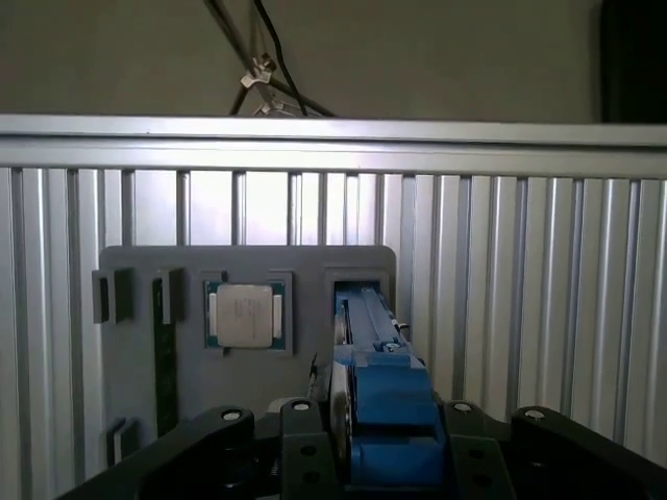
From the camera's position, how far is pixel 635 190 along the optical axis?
28.9 cm

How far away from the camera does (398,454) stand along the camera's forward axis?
92 millimetres

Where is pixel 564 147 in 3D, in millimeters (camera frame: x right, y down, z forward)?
(163, -75, 288)

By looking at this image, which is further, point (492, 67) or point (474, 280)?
point (492, 67)

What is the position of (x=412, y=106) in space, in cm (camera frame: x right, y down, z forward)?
(19.6, -37.2, 104.0)

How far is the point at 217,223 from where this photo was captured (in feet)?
0.95

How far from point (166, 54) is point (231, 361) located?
1029 mm

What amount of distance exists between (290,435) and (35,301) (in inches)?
11.50

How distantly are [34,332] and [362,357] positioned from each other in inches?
11.44

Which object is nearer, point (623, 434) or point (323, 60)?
point (623, 434)

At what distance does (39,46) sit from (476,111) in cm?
115.2

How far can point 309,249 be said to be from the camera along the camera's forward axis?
0.924 ft

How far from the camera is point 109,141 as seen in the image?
0.29 m

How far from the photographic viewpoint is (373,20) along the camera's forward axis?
1.04 meters

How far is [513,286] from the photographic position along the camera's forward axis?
0.29 m

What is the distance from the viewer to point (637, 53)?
3.182ft
